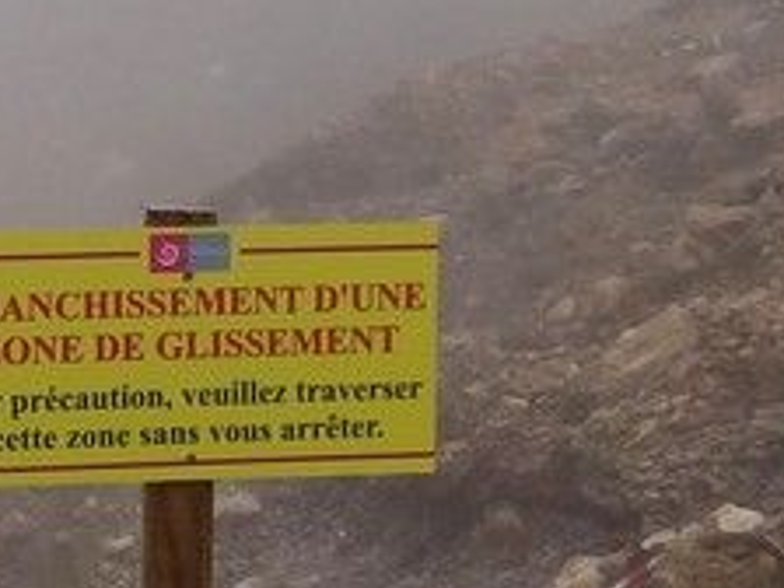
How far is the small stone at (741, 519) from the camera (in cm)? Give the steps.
Edges: (709, 517), (767, 523)
Actual size ≈ 24.6 cm
Apparent size = √((767 - 709)² + (523 - 517)²) = 58 px
Focal length ≈ 1460 px
Distance from the camera = focal length · actual size / apparent size = 1460 · 24.6 / 58 = 619.2 cm
